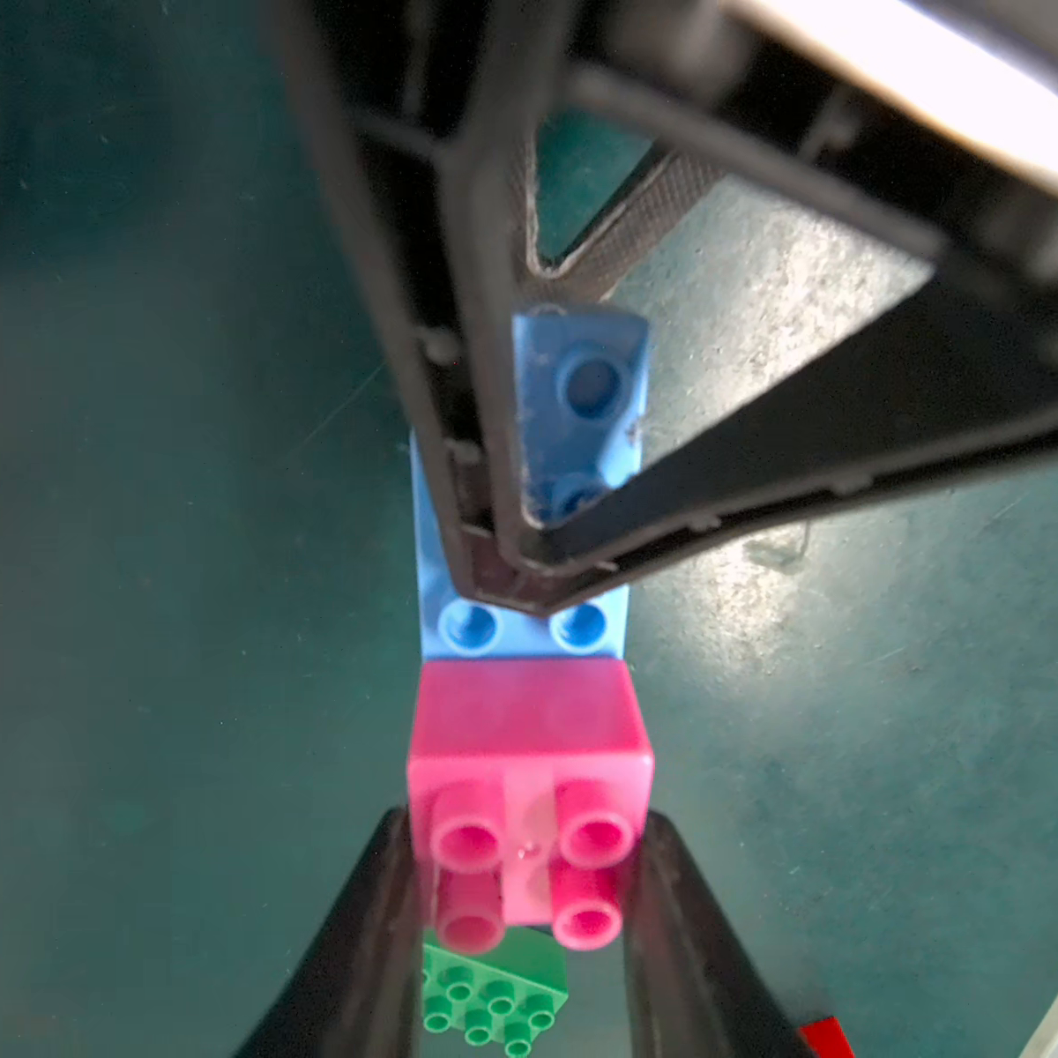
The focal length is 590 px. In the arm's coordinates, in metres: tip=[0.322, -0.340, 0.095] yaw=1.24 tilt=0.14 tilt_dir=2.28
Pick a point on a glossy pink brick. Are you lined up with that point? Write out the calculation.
Glossy pink brick: at (530, 733)
Going straight down, the gripper lands at: (531, 850)
Gap right in the picture ~ -0.001 m
Gap up in the picture ~ 0.028 m
Picture right, in the arm's axes = (cos(yaw), sin(yaw)) = (cos(1.24), sin(1.24)) = (0.325, 0.946)
Picture up, in the arm's axes = (-sin(yaw), cos(yaw)) = (-0.946, 0.325)
Move = gap right * picture right + gap up * picture up = -0.001 * (0.325, 0.946) + 0.028 * (-0.946, 0.325) = (-0.027, 0.008) m
Goal = tip + move = (0.322, -0.340) + (-0.027, 0.008) = (0.295, -0.332) m
Length of the move = sqrt((-0.027)**2 + 0.008**2) = 0.028 m
Lined up (within 0.02 m)? 0.028 >= 0.02, so no
